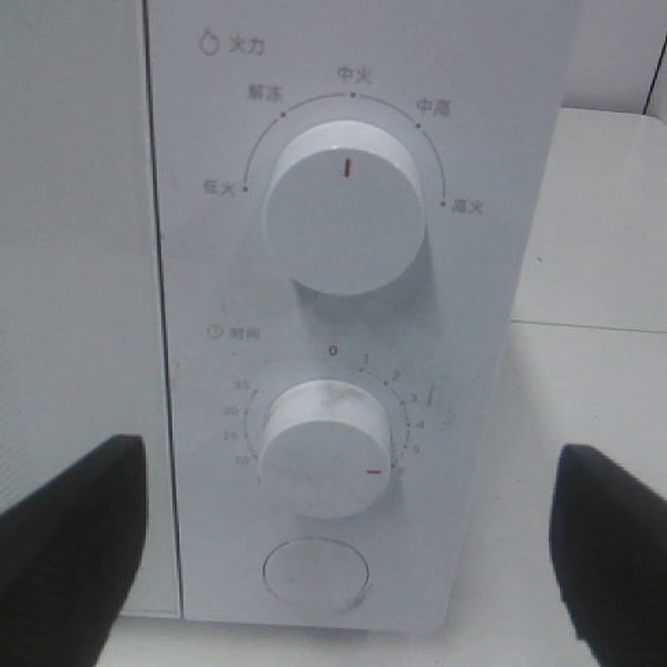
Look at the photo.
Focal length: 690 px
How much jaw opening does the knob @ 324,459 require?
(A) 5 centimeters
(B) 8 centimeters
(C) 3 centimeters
C
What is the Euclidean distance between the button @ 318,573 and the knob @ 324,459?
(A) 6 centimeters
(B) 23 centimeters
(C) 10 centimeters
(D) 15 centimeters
A
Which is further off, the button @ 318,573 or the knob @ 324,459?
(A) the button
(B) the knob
A
